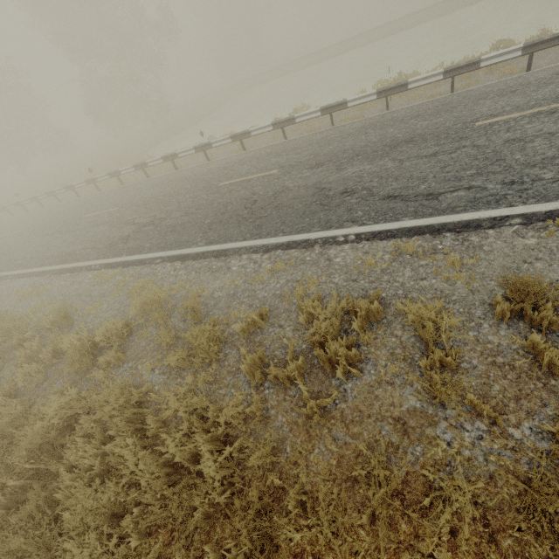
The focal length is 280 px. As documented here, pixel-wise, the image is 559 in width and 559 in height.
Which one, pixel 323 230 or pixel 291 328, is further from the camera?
pixel 323 230

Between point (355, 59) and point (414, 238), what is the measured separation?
110ft

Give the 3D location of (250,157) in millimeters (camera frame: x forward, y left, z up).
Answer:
(11070, 1159, 4826)

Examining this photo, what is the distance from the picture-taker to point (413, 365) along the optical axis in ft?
10.7

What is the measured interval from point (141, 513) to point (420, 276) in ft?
15.2

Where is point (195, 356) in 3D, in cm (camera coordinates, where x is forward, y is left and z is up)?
(416, 125, -115)

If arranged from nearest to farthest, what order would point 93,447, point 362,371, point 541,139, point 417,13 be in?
point 362,371
point 93,447
point 541,139
point 417,13

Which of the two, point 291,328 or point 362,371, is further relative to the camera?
point 291,328

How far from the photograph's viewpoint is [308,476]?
290 cm

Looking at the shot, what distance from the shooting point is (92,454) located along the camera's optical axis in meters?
3.62

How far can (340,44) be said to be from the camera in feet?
110

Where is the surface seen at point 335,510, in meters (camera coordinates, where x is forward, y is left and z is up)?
(2.46, -0.50, -2.03)

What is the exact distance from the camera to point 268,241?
19.8 feet

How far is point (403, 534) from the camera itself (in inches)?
94.4

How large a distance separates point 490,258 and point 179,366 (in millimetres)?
4921

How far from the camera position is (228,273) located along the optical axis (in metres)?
5.91

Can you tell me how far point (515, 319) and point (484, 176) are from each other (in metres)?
3.14

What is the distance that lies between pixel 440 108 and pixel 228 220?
7.08m

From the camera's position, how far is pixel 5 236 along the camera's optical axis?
15.1 meters

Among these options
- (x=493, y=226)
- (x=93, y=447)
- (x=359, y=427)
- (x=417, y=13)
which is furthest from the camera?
(x=417, y=13)

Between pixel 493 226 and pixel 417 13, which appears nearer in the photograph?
pixel 493 226

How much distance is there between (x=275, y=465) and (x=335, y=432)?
2.49ft
